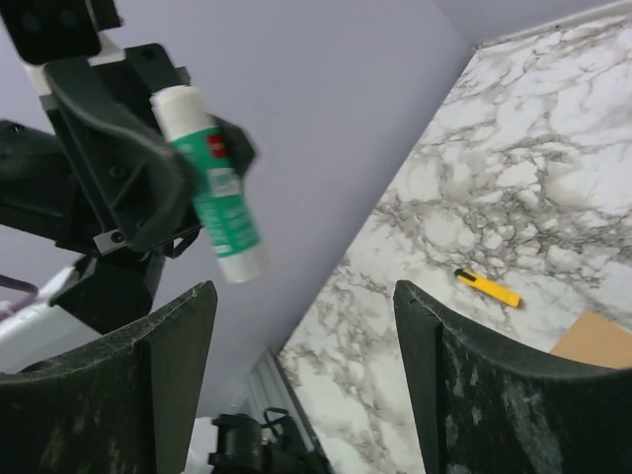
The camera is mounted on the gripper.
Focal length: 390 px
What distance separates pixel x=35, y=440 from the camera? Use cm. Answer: 5.8 centimetres
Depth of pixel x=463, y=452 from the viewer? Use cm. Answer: 7.9 centimetres
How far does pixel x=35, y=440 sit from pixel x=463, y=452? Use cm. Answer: 7.7 centimetres
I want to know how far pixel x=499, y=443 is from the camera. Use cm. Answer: 6.4 centimetres
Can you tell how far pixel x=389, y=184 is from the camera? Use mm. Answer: 799 millimetres
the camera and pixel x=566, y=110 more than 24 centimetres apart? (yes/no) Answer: yes
